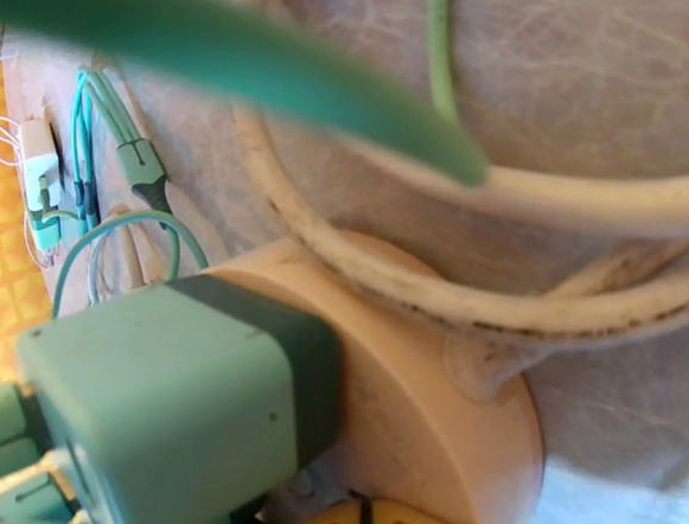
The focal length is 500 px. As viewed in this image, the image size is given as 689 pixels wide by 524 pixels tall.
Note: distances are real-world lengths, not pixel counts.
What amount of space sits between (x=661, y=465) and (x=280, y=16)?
0.126m

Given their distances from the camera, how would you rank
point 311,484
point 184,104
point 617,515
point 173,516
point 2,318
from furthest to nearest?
point 2,318
point 184,104
point 311,484
point 617,515
point 173,516

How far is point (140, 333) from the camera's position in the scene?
0.073 m

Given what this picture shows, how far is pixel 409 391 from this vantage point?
7.5 cm

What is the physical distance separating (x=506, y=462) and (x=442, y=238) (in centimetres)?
4.4

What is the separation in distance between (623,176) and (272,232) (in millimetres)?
95

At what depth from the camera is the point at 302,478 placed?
0.346ft

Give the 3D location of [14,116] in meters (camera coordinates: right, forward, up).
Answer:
(-0.425, 0.506, 0.181)

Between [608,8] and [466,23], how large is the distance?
0.084 ft

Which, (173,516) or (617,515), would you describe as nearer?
(173,516)

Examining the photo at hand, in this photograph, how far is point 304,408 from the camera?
77mm

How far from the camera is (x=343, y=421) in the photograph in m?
0.087

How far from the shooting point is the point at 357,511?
0.267 ft

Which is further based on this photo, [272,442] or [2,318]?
[2,318]

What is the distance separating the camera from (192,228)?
176 millimetres

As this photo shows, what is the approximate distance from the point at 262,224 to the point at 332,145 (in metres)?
0.041

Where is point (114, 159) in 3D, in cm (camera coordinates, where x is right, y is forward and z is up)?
(-11.4, 22.3, 5.0)

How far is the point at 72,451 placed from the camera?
59 millimetres

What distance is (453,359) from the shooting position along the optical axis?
78mm

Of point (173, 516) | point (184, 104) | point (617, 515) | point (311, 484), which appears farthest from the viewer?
point (184, 104)

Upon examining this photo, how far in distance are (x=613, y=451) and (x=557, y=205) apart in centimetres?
5.4

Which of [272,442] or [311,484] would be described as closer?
[272,442]

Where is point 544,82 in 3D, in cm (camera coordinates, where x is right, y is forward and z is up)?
(3.1, 7.0, 2.8)
